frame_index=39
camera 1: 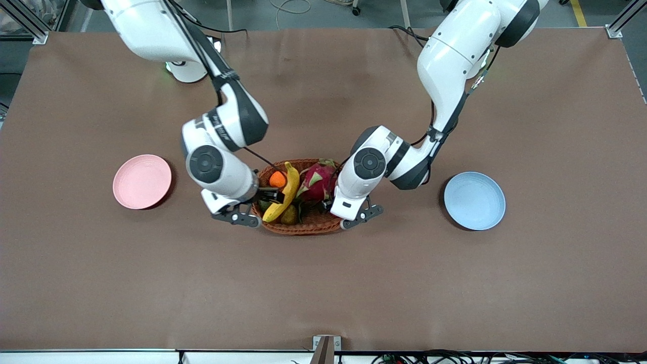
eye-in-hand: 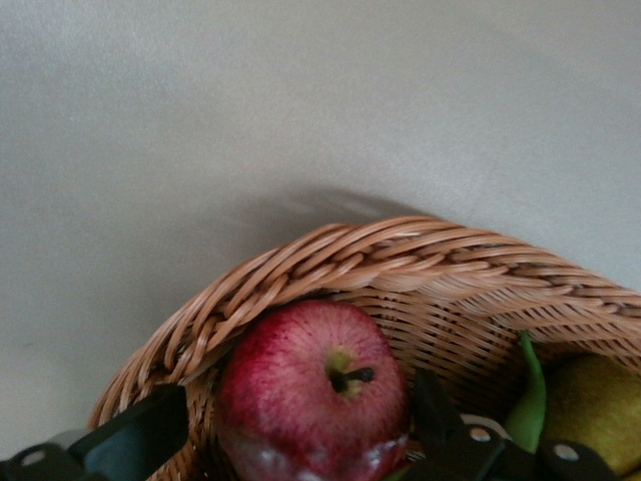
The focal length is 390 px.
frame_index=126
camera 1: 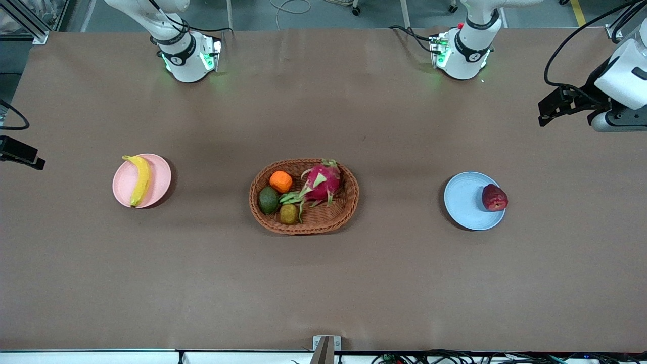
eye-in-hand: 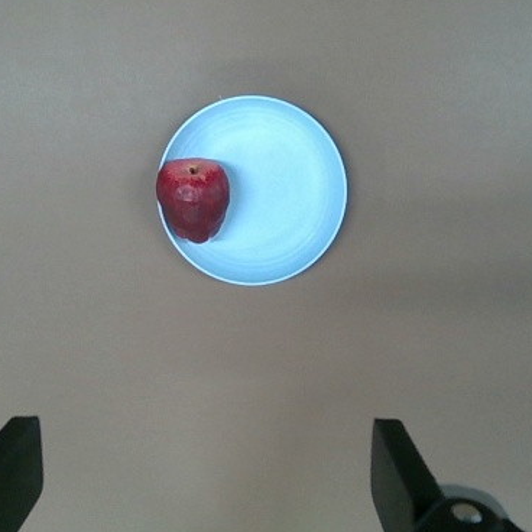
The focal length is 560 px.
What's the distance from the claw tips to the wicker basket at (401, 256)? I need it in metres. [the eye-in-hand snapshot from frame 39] 0.075
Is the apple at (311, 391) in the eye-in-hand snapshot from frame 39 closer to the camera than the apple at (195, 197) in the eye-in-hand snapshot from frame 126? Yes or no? yes
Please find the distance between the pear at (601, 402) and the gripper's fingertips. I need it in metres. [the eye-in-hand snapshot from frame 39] 0.131
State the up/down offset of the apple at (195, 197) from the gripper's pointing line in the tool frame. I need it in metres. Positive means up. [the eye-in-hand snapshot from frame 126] +0.070
